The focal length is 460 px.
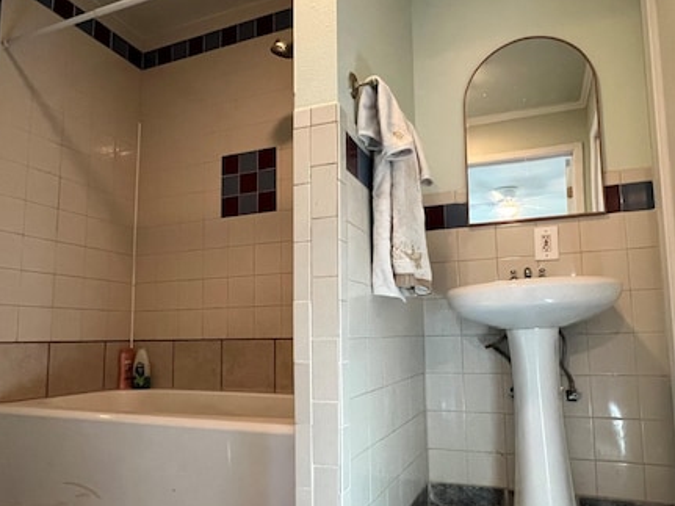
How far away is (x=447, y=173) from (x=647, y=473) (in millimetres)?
1338

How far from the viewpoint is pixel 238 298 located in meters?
2.40

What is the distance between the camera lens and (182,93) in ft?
9.02

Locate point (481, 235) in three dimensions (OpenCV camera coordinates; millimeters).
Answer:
(584, -65, 1859)

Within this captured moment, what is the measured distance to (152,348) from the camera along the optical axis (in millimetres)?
2524

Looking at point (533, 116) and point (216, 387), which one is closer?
point (533, 116)

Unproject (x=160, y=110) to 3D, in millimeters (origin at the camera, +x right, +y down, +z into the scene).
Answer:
(-1026, -820, 2795)

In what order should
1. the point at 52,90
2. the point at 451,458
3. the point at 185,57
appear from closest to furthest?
the point at 451,458 → the point at 52,90 → the point at 185,57

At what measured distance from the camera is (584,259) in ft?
5.63

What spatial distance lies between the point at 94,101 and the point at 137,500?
6.68 feet

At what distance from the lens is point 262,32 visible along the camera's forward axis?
2596 mm

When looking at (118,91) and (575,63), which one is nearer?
(575,63)

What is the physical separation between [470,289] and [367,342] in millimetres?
370

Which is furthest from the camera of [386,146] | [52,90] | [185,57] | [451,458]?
[185,57]

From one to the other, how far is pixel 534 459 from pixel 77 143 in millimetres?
2494

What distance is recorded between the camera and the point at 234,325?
7.83 ft

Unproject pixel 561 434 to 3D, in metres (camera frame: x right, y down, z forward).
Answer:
(0.73, 0.59, 1.44)

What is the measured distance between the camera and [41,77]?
7.47 ft

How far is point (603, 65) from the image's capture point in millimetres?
1800

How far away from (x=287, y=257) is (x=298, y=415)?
1274 millimetres

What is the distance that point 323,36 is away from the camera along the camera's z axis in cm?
127

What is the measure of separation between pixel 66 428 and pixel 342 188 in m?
1.29
